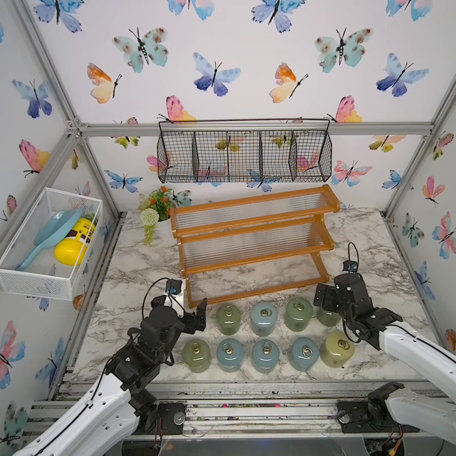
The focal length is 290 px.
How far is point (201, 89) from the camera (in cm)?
87.8
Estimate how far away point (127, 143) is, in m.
1.018
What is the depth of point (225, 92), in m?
0.890
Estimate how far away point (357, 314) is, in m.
0.650
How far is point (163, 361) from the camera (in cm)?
62.2
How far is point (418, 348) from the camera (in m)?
0.521
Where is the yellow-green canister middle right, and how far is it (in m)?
(339, 346), 0.787 m
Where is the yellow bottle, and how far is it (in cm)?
(72, 251), 71.2 cm
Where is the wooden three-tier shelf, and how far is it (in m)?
(271, 243), 0.944 m
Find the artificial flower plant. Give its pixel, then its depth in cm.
(162, 199), 105.8 cm
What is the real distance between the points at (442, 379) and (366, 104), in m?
0.806
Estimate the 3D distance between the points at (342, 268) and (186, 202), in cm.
72.1
